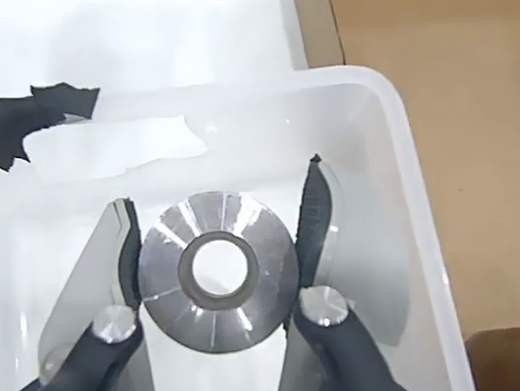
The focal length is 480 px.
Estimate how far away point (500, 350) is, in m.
0.21
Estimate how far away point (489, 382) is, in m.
0.21
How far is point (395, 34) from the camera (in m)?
0.29
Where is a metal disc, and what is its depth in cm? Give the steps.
Pixel: (200, 318)
Edges: (218, 191), (218, 352)
Size in pixels = 352 - 191 = 161 px
Physical size ~ 3.7 cm
Distance from the camera = focal length * physical size / size in pixels = 480 * 3.7 / 161 = 11.0 cm
